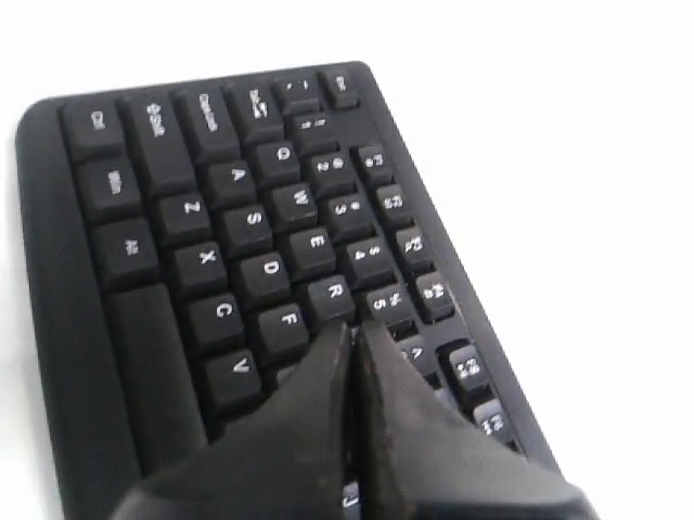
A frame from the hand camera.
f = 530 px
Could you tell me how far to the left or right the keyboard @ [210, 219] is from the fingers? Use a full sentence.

Measured left/right from the fingertips, the keyboard @ [210, 219] sits 0.048 m to the left.

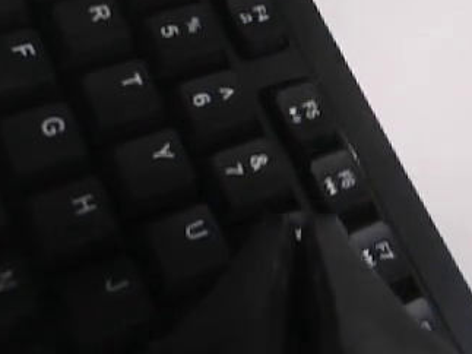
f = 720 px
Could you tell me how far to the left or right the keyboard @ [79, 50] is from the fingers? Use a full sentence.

Measured left/right from the fingertips, the keyboard @ [79, 50] sits 0.048 m to the left.

